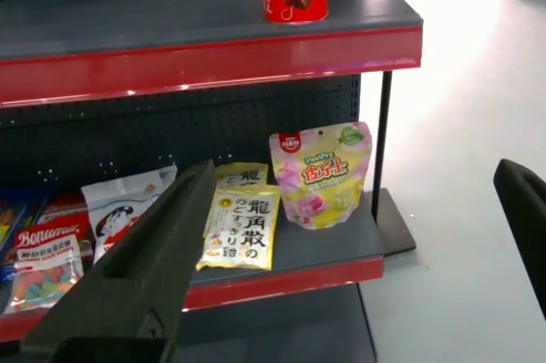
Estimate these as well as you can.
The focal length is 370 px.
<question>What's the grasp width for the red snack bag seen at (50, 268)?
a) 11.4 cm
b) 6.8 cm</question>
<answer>a</answer>
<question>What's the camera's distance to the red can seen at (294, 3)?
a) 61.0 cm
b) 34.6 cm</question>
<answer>b</answer>
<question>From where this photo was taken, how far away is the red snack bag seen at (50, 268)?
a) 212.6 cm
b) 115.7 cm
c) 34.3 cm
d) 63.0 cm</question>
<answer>d</answer>
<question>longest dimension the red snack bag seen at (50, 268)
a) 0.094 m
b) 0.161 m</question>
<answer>b</answer>
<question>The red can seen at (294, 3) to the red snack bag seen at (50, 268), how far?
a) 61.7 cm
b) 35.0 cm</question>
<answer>a</answer>
